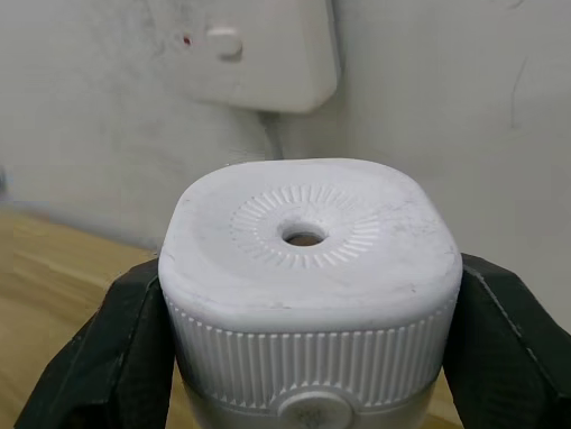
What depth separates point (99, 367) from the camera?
2.39 inches

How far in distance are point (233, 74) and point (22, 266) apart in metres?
0.426

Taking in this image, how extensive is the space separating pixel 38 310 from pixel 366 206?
449mm

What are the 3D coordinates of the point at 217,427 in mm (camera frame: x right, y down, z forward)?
(-13, 41, 83)

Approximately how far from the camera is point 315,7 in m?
0.179

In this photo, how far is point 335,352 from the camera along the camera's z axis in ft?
0.222

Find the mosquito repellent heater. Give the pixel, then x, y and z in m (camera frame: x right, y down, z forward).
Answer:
[309,286], at (0.004, 0.011, 0.070)

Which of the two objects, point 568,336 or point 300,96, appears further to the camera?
point 300,96

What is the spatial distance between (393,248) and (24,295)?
49.2 centimetres

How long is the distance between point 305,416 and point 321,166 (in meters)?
0.058

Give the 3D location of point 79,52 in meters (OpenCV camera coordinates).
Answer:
(-0.167, -0.132, 0.348)

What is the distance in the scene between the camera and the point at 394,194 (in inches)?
3.78

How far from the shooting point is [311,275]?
0.073m

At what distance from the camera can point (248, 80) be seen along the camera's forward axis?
20.9 centimetres

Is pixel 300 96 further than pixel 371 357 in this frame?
Yes

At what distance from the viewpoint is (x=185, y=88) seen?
0.236 meters

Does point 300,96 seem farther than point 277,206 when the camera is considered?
Yes

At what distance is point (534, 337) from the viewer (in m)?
0.065
